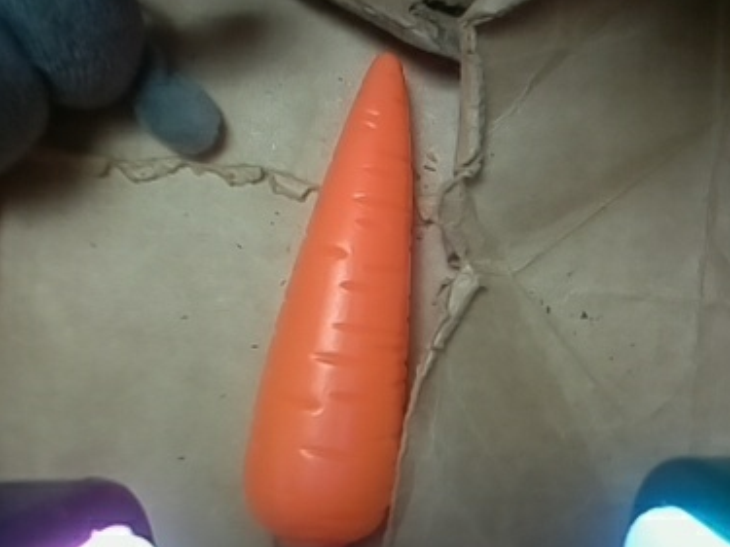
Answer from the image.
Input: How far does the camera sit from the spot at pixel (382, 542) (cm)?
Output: ~12.7 cm
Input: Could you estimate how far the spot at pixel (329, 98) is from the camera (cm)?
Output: ~14.2 cm
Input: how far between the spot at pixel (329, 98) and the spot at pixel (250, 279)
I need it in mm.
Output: ~43 mm
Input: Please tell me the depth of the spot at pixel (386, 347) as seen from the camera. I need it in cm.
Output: ~12.3 cm
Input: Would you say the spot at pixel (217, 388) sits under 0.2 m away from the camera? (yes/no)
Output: yes
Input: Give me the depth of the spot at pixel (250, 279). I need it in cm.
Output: ~14.1 cm
